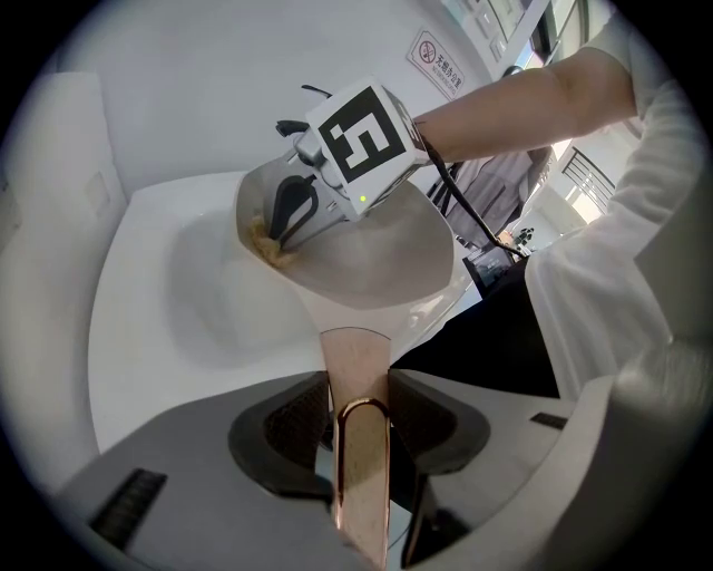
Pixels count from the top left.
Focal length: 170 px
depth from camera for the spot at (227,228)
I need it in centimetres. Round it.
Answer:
19
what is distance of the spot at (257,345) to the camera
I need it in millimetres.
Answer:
141
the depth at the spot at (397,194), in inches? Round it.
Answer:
11
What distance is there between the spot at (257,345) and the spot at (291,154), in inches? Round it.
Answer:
8
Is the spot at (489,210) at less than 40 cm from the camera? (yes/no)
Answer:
No.
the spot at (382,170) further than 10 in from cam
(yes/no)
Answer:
No.
